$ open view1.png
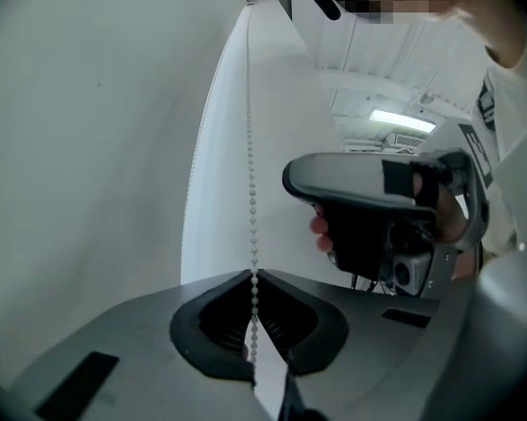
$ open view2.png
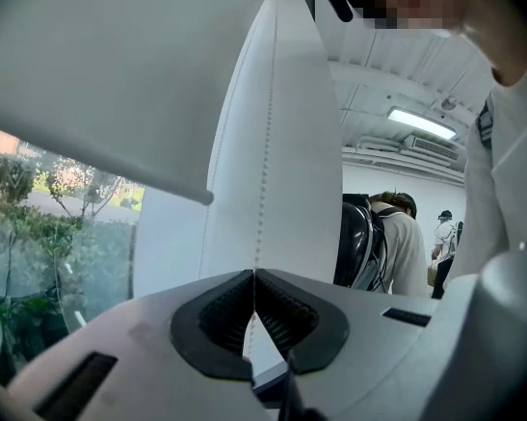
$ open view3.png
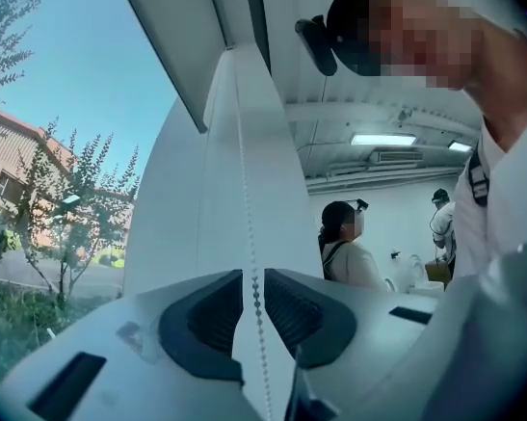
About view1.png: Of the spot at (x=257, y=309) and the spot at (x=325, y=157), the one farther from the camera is the spot at (x=257, y=309).
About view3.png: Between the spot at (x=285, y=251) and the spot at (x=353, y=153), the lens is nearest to the spot at (x=285, y=251).
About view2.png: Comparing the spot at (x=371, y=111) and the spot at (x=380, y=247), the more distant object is the spot at (x=371, y=111).
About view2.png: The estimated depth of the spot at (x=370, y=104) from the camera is 135 cm.
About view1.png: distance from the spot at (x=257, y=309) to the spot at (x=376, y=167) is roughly 12 cm
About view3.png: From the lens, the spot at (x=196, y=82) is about 22 cm away.
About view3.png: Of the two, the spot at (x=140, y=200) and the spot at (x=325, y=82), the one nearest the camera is the spot at (x=140, y=200).
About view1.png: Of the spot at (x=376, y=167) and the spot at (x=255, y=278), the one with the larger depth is the spot at (x=255, y=278).
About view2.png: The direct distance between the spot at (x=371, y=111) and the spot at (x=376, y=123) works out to 29 cm.
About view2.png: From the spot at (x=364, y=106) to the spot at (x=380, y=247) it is 195 cm.
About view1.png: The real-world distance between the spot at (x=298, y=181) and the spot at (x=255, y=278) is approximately 7 cm.
